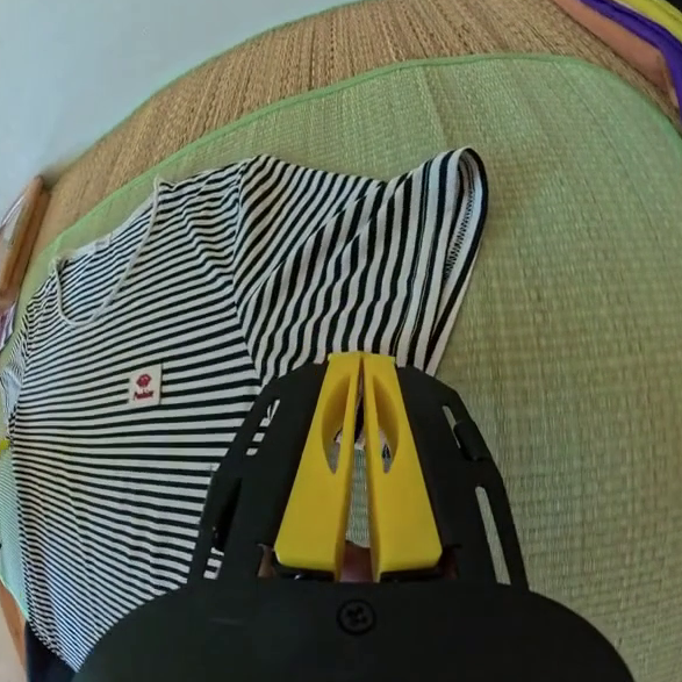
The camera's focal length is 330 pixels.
<question>What is the true 3D distance from the point at <324, 221> to the point at <380, 303>?
1) 0.08 metres
2) 0.05 metres</question>
<answer>1</answer>
<question>The point at <257, 478> is how far from the camera?
1) 0.03 metres
2) 0.15 metres
3) 0.07 metres</question>
<answer>3</answer>
<question>What's the distance from my viewpoint to the point at <324, 221>?
1) 1.56 metres
2) 0.23 metres
3) 0.82 metres
4) 0.43 metres</question>
<answer>2</answer>
